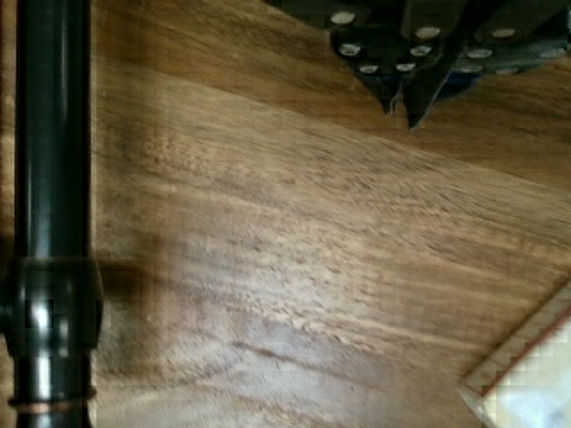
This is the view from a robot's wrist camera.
pixel x=177, y=200 depth value (centimetres) = 23.7
camera depth of pixel x=314, y=204 (centimetres) = 23.5
d(pixel x=314, y=204, pixel x=257, y=49) (centimetres) = 7.2
pixel x=257, y=49/pixel x=507, y=403 farther from lens = pixel x=257, y=49
pixel x=49, y=222 / pixel x=177, y=200 distance (centimetres) = 7.5
pixel x=157, y=98 depth (from camera) (centimetres) = 23.9
